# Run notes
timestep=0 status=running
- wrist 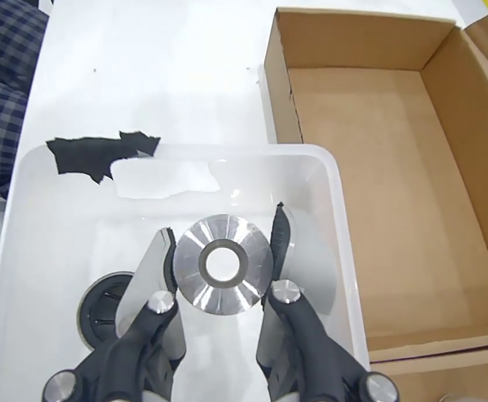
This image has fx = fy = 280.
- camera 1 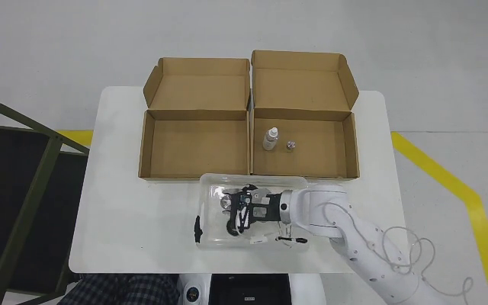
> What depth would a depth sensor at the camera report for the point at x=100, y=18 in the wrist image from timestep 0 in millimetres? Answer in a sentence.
Along the camera's viewing axis, the point at x=100, y=18 in the wrist image from timestep 0 is 354 mm out.
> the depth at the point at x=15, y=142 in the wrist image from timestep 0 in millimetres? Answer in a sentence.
The camera sees the point at x=15, y=142 in the wrist image from timestep 0 at a depth of 368 mm.
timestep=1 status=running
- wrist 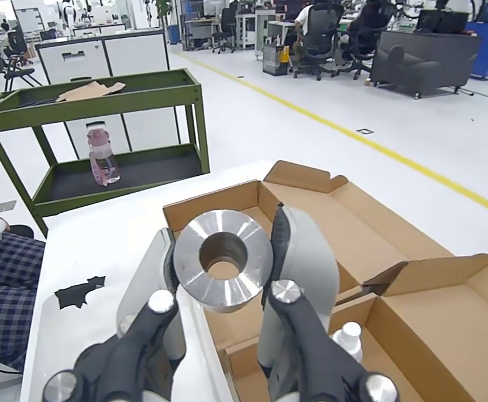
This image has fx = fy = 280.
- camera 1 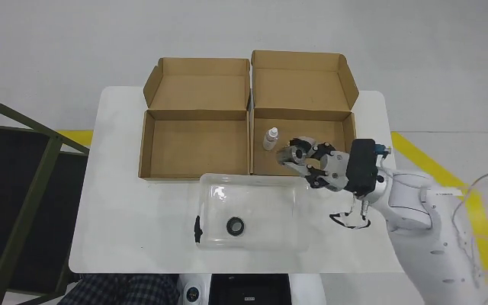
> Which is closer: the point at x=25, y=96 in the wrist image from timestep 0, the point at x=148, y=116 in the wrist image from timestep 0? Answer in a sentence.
Measured from the camera, the closer of the point at x=25, y=96 in the wrist image from timestep 0 and the point at x=148, y=116 in the wrist image from timestep 0 is the point at x=148, y=116 in the wrist image from timestep 0.
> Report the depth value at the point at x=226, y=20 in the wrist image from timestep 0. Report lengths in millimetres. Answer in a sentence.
The point at x=226, y=20 in the wrist image from timestep 0 is at a depth of 374 mm.
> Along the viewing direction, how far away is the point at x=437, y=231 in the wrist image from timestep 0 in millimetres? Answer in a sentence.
Seen from the camera, the point at x=437, y=231 in the wrist image from timestep 0 lies at a depth of 278 mm.
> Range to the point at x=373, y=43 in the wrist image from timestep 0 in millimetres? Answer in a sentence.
The depth of the point at x=373, y=43 in the wrist image from timestep 0 is 331 mm.
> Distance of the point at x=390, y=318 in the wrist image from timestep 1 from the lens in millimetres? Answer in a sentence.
The point at x=390, y=318 in the wrist image from timestep 1 has a depth from the camera of 338 mm.
